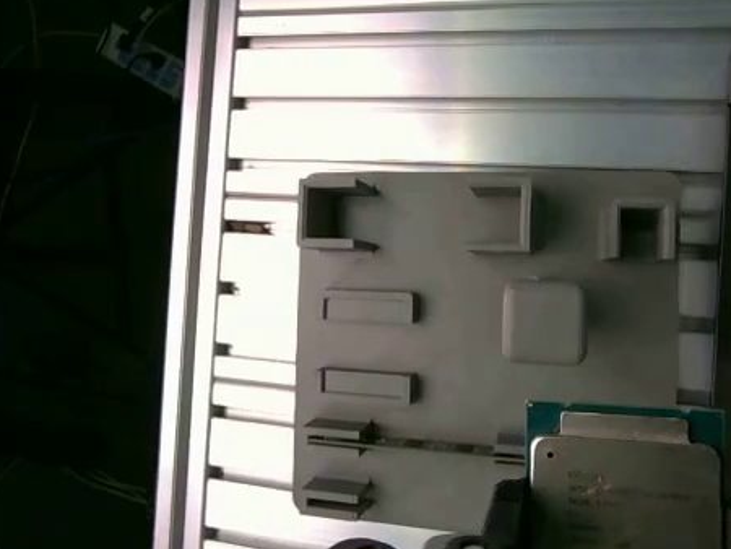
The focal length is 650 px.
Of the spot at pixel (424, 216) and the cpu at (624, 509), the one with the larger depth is the spot at pixel (424, 216).
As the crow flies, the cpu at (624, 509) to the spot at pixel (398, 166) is 251 mm.
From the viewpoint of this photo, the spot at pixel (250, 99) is 397 mm away.
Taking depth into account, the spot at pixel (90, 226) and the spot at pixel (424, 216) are 1206 mm apart.
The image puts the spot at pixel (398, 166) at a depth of 370 mm.
